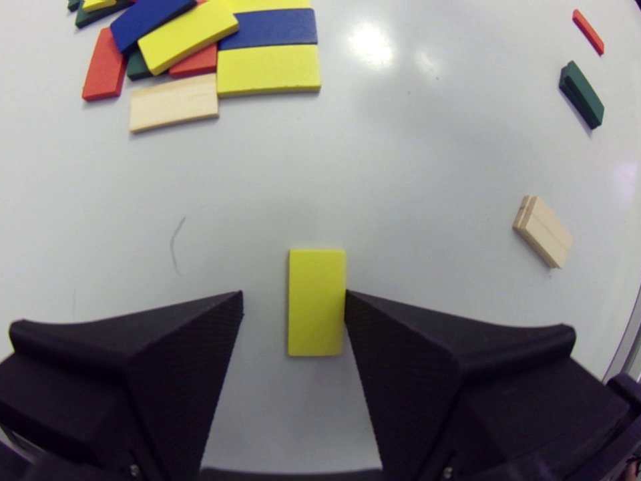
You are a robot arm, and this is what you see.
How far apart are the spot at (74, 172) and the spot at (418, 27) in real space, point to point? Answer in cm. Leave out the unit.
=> 18.0
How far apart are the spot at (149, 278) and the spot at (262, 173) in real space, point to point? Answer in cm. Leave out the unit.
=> 6.4
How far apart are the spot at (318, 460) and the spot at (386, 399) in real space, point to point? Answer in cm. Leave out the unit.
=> 6.9
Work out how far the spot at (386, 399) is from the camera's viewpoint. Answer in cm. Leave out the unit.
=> 8.8
